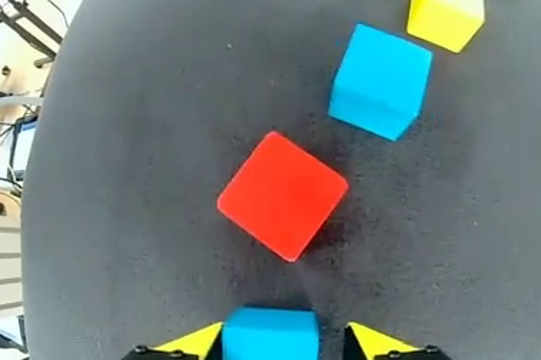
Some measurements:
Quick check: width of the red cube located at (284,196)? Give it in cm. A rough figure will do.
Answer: 3cm
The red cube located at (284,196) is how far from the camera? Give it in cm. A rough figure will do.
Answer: 9cm
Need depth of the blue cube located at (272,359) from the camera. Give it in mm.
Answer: 85mm
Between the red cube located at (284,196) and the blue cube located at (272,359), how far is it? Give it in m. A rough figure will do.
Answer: 0.05m
